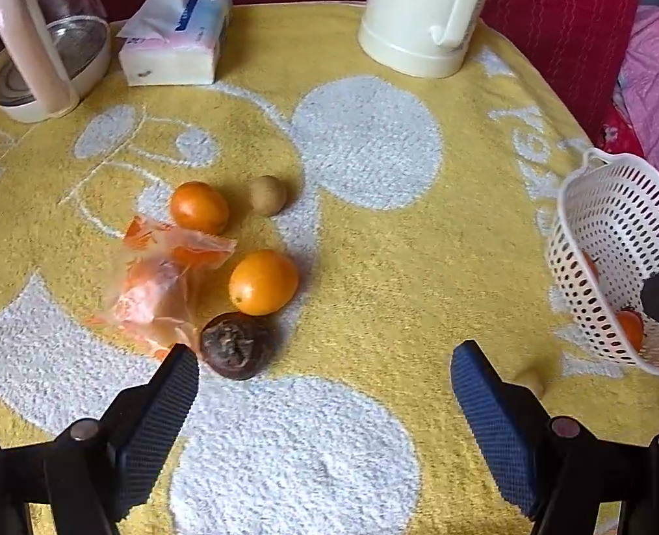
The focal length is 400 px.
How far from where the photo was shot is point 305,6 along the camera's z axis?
41.1 cm

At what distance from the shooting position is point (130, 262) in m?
0.213

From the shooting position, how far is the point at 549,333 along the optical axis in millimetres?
272

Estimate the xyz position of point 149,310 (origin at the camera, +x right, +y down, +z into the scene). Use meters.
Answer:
(-0.102, 0.026, 0.211)

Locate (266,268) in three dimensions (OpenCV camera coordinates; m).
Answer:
(-0.037, 0.001, 0.237)

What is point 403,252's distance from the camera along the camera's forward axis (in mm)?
289

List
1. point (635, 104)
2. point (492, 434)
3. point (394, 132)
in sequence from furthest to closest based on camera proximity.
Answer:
point (635, 104) > point (394, 132) > point (492, 434)

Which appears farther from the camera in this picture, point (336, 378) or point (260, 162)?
point (260, 162)

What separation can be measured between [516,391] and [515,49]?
54.2 centimetres

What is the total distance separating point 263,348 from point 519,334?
7.22 inches

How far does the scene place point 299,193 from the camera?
0.987ft

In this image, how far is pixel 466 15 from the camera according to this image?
287mm

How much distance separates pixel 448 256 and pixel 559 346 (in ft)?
0.377

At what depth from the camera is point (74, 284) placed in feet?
0.814

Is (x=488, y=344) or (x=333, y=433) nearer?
(x=333, y=433)

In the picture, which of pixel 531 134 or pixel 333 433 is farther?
pixel 531 134

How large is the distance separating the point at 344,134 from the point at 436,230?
0.371 ft

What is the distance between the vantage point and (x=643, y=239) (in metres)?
0.295

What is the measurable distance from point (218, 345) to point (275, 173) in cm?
14.4

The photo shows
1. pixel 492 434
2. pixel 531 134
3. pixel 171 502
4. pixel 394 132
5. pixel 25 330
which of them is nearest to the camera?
pixel 492 434

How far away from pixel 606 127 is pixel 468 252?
1208 millimetres

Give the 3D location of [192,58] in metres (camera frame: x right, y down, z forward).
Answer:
(-0.126, -0.190, 0.314)

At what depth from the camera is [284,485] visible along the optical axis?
0.694 feet
